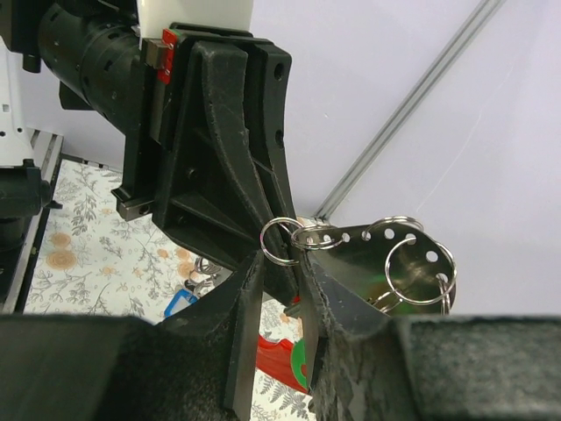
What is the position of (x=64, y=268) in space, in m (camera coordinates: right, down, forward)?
(-0.330, 0.082, 0.511)

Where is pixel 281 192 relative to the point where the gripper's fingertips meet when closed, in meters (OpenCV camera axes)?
(0.000, -0.030, 0.023)

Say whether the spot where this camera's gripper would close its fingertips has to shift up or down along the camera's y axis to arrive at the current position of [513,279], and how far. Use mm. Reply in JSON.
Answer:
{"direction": "down", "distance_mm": 102}

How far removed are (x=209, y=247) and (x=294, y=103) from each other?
698 mm

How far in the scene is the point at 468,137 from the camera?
75.3cm

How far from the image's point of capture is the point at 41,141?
67.0 cm

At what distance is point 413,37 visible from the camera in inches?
30.84

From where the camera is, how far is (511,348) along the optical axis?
3.2 cm

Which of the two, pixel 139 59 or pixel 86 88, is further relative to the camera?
pixel 86 88

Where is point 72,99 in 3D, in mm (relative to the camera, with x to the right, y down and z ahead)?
(-139, -76, 223)

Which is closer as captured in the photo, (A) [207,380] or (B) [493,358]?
(B) [493,358]

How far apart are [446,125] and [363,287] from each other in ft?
2.60

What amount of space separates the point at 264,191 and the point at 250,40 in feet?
0.23

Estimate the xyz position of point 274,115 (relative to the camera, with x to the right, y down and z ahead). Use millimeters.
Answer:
(-4, -49, 170)

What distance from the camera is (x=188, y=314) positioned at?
81 mm

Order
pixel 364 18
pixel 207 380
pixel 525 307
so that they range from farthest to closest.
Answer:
1. pixel 364 18
2. pixel 525 307
3. pixel 207 380

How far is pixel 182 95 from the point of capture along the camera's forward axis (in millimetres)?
142

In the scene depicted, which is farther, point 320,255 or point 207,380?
point 320,255

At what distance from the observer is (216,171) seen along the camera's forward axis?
165mm

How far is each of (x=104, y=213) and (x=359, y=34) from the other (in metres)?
0.64

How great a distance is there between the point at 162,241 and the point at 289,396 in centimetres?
35.6

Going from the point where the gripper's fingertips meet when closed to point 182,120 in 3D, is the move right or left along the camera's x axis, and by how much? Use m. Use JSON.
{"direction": "left", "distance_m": 0.042}

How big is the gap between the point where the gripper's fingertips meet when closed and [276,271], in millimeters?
20

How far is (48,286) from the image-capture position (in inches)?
18.95

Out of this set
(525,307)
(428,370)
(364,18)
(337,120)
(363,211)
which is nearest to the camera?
(428,370)

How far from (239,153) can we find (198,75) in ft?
0.12

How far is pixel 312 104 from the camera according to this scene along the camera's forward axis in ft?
2.73
